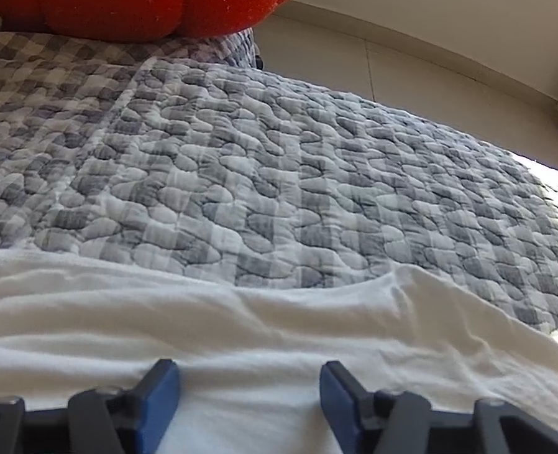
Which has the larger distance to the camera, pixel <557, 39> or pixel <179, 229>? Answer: pixel <557, 39>
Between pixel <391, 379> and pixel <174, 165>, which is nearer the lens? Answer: pixel <391, 379>
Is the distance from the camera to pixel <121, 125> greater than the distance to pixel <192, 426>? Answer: yes
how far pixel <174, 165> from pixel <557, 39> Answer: 2405mm
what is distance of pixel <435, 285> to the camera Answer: 206mm
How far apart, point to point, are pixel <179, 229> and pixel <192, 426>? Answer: 103mm
